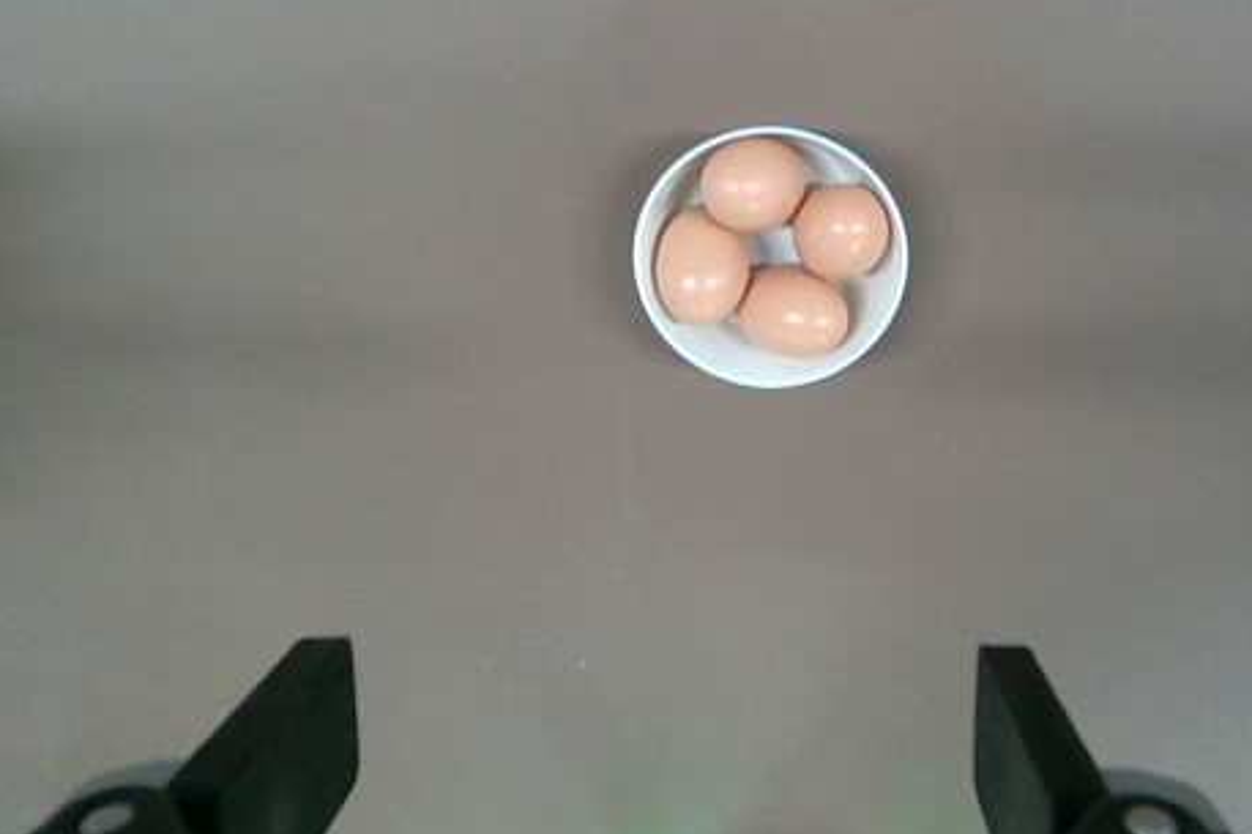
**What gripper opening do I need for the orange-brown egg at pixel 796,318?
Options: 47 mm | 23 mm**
47 mm

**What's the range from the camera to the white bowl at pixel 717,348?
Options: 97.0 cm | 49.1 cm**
49.1 cm

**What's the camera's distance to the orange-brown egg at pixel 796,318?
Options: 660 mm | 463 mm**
463 mm

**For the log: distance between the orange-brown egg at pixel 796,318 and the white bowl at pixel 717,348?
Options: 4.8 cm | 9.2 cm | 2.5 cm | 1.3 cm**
4.8 cm

